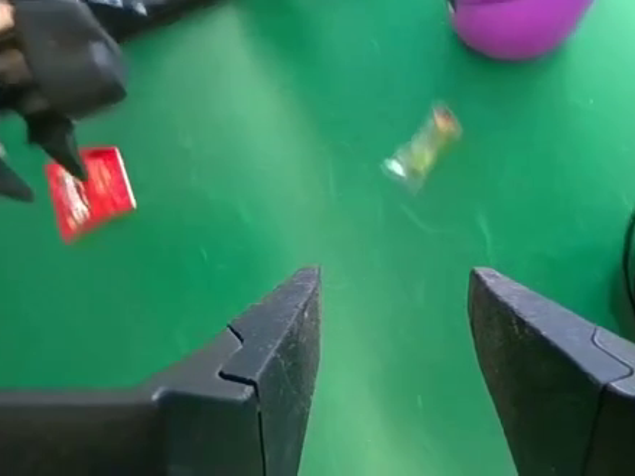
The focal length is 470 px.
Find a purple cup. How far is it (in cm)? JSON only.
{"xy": [520, 6], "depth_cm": 32.0}
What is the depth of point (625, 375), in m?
0.06
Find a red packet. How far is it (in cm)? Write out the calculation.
Pixel: (91, 201)
Edges: (54, 202), (128, 178)
Span in pixels = √((128 - 54)² + (202 - 178)²) = 78 px
Physical span ≈ 7.7 cm
Distance from the camera = focal length · physical span / span in pixels = 470 · 7.7 / 78 = 46.4 cm
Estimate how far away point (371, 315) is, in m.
0.36
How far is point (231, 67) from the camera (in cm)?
46.7
